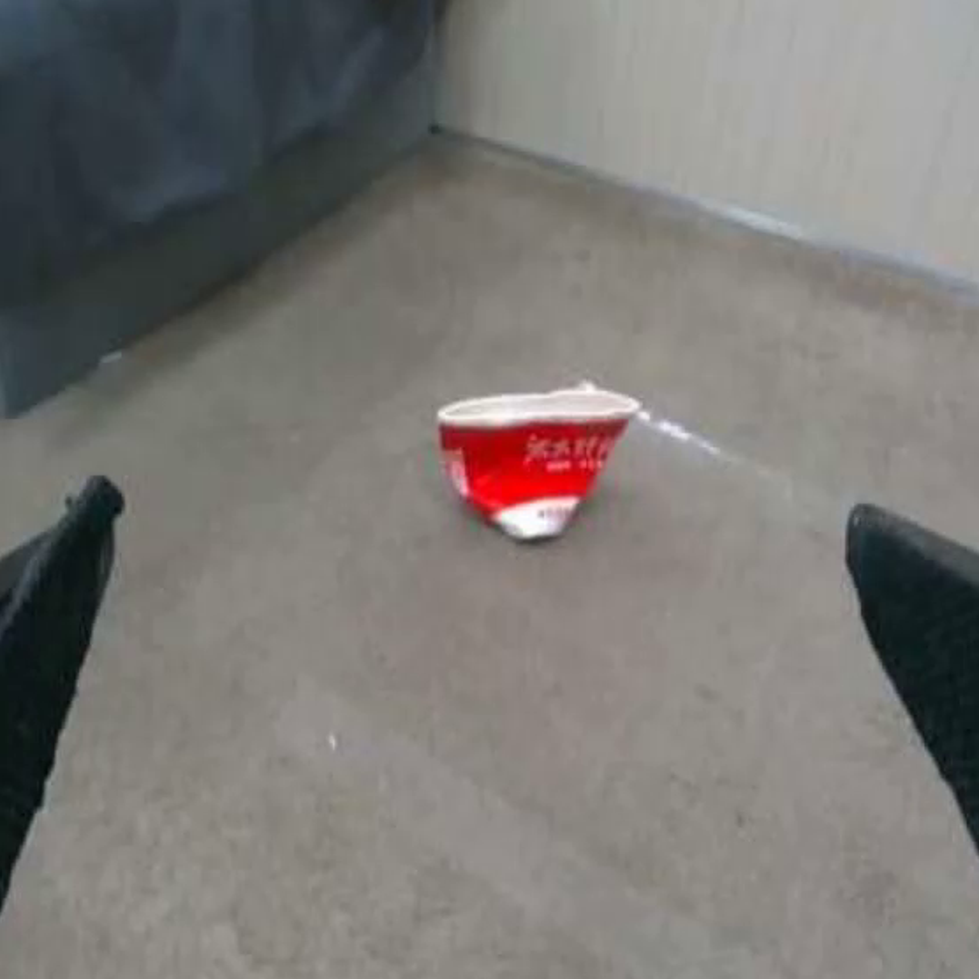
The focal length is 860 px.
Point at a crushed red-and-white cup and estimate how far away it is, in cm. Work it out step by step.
Position in the image: (532, 458)
Edges: (448, 477), (612, 455)
Size in pixels = √((612 − 448)² + (477 − 455)²) = 165 px
Physical size ≈ 13.3 cm
Distance = focal length × physical size ÷ size in pixels = 860 × 13.3 ÷ 165 = 69.3 cm
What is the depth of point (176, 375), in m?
0.834
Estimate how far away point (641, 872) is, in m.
0.505
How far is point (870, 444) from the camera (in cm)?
79.6
